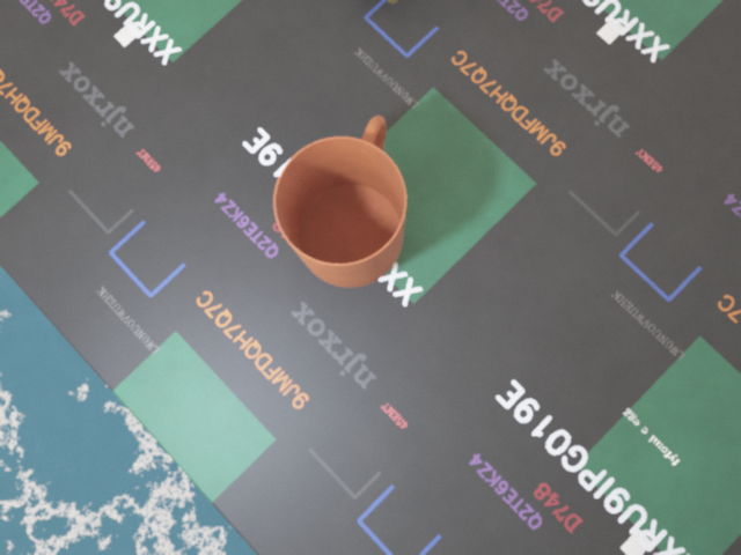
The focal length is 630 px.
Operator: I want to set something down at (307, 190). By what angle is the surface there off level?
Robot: 90 deg
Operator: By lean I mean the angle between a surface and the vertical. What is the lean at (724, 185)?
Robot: 90 deg
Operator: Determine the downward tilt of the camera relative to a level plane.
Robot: 81 deg
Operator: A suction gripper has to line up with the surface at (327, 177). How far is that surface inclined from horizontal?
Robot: 90 deg
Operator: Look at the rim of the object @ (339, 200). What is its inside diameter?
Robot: 97mm
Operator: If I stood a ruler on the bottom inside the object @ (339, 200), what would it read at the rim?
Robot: 116mm
